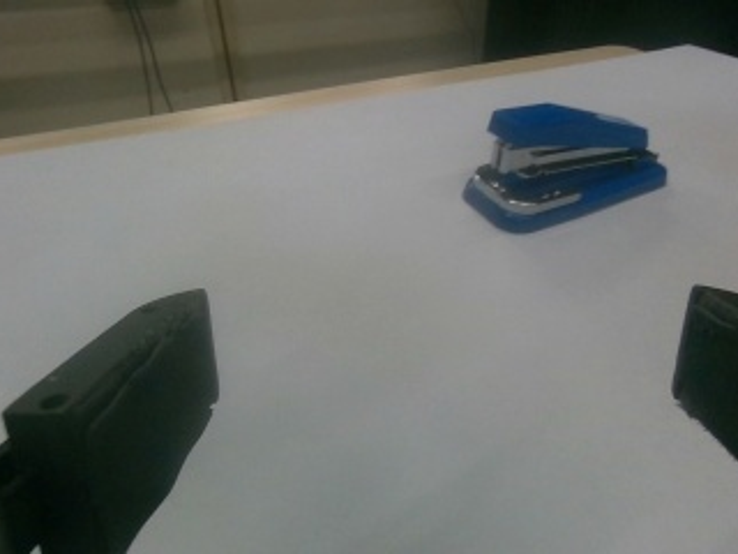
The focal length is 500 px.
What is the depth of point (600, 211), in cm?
30.1
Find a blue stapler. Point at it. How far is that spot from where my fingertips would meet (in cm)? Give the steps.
Where the fingertips would meet: pixel (437, 310), depth ≈ 11.4 cm
Blue stapler: pixel (573, 165), depth ≈ 29.5 cm
Ahead = object depth - fingertip depth = 29.5 - 11.4 = 18.1 cm
Right of the fingertips ≈ 9.5 cm
Down from the fingertips ≈ -7.4 cm
Straight-line distance = √(ahead² + right² + down²) = √(18.1² + 9.5² + (-7.4)²) = 21.7 cm
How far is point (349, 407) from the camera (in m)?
0.189
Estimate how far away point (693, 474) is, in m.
0.170
